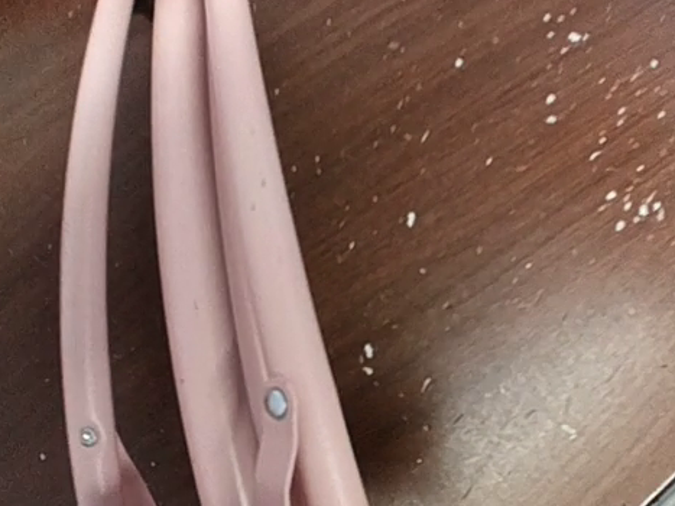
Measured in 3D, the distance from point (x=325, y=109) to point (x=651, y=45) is 16.5 centimetres.
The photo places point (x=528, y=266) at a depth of 17.4 centimetres.
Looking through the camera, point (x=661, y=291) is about 17.1 centimetres away.
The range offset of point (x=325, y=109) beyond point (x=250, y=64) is 6.4 centimetres.
